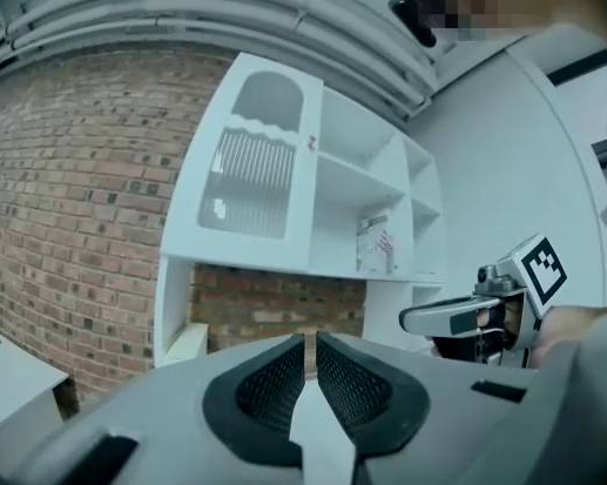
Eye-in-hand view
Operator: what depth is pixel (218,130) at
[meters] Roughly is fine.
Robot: 0.34
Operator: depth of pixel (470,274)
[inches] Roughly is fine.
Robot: 30
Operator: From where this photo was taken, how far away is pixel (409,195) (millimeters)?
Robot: 606
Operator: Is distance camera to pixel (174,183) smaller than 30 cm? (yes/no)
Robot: no
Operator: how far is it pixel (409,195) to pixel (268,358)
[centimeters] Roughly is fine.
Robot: 71
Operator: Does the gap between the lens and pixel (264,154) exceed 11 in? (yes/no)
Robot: yes
